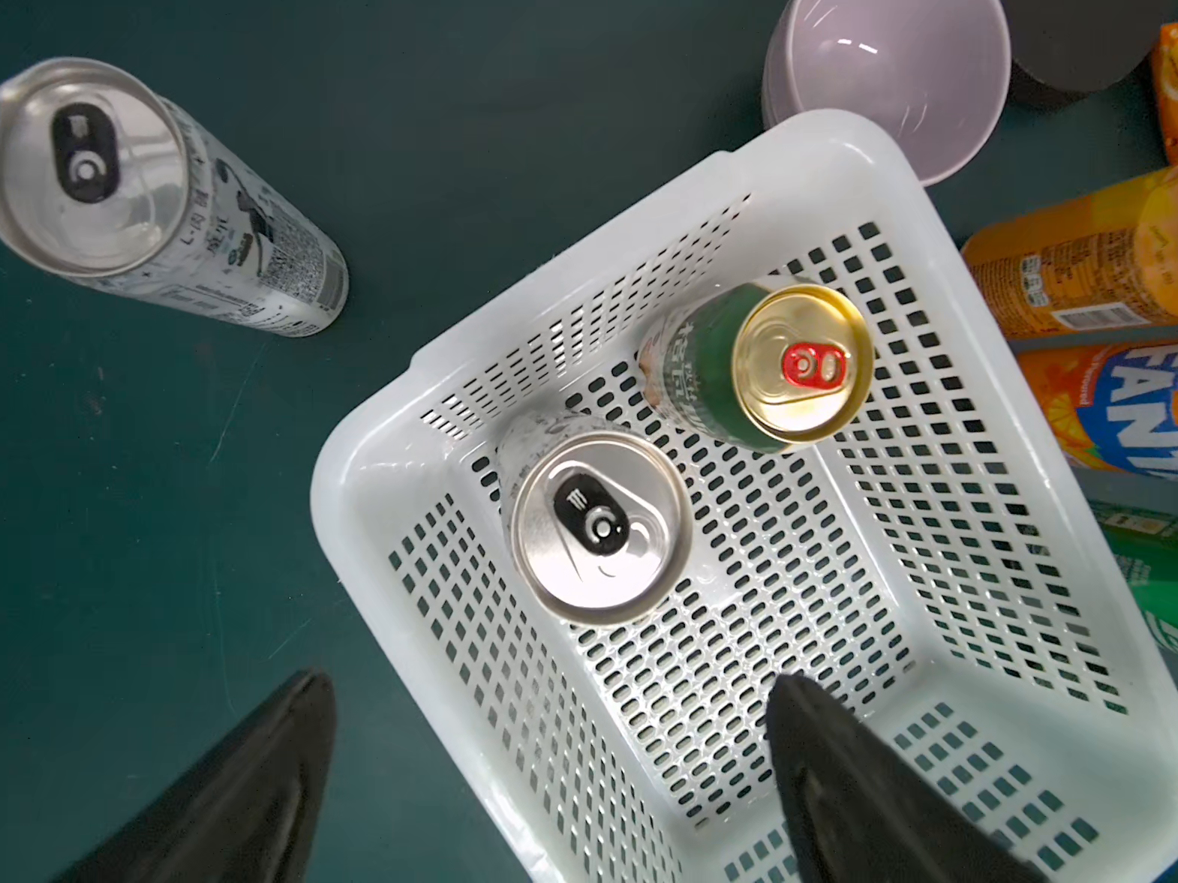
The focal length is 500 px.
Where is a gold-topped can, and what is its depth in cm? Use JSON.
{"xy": [757, 362], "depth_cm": 18.2}
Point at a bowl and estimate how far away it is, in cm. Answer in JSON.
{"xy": [897, 52], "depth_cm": 25.9}
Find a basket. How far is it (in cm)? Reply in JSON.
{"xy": [902, 566], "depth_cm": 28.9}
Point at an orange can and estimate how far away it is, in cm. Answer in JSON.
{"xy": [1092, 253], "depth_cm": 22.3}
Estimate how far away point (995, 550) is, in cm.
23.0
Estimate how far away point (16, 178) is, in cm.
13.3
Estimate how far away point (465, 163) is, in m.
0.280
